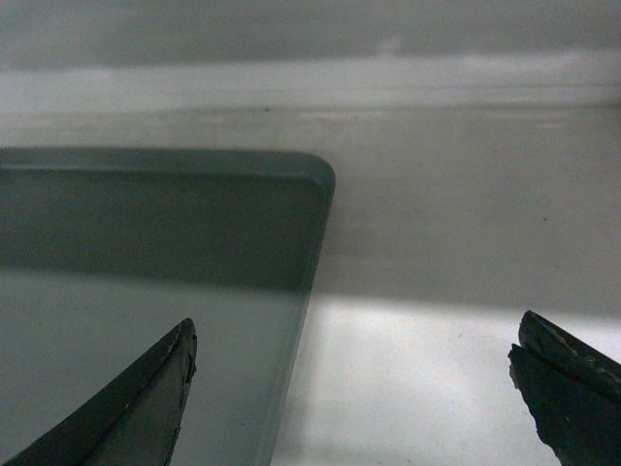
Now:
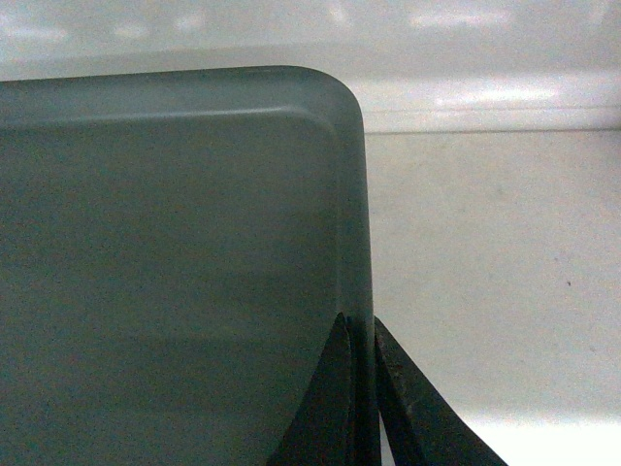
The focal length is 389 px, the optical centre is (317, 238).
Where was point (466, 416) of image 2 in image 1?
[434, 311]
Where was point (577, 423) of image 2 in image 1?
hidden
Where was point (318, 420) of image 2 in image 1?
on the gripper
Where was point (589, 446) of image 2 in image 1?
hidden
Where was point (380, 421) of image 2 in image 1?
on the gripper
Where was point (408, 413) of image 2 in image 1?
on the gripper
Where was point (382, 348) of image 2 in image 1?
on the gripper
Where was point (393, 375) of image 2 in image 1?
on the gripper
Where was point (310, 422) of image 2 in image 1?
on the gripper
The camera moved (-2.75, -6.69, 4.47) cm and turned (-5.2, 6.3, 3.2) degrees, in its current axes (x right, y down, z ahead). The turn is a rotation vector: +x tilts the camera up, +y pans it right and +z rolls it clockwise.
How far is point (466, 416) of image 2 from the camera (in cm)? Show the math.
Match in image 1: (434, 311)
Lens distortion: small
Corrected for the turn = (434, 311) rotated by (5.2, -6.3, -3.2) degrees = (390, 268)
Shift in y = 268 − 416 = -148 px
Pixels from centre = 268 − 238 = 30 px
Depth = (focal length × move down − pixels from centre × move ahead) ÷ shift = (389 × (-6.69) − 30 × 4.47) ÷ (-148) = (-2602.41 − 134.1) ÷ (-148) = -2736.51 ÷ (-148) = 18.5 cm
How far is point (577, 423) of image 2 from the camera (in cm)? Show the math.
Match in image 1: hidden, so can't triangulate
Estimated depth ≈ 17.8 cm
